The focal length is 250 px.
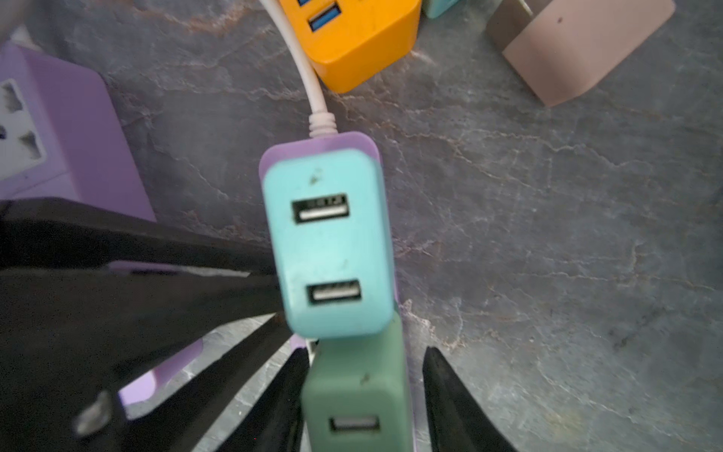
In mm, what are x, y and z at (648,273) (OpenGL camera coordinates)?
(137, -25, -122)

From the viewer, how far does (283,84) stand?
12.6 centimetres

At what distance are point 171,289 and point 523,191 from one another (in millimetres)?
141

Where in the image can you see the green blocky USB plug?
(356,387)

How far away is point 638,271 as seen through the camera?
4.83 inches

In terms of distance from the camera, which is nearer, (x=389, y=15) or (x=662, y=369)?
(x=389, y=15)

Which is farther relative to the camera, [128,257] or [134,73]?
[134,73]

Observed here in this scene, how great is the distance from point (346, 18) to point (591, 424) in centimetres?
21.7

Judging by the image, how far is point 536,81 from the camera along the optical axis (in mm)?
105

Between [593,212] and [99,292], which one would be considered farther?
[593,212]

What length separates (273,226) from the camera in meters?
0.057

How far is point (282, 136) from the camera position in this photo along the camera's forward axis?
0.130m

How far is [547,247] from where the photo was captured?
0.410ft

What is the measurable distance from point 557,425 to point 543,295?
7.0 cm

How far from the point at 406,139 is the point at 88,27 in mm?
174

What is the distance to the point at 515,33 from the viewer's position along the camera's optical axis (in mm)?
99

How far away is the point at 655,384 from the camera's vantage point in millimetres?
129

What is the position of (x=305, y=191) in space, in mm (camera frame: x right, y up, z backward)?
(-13, 5, -55)
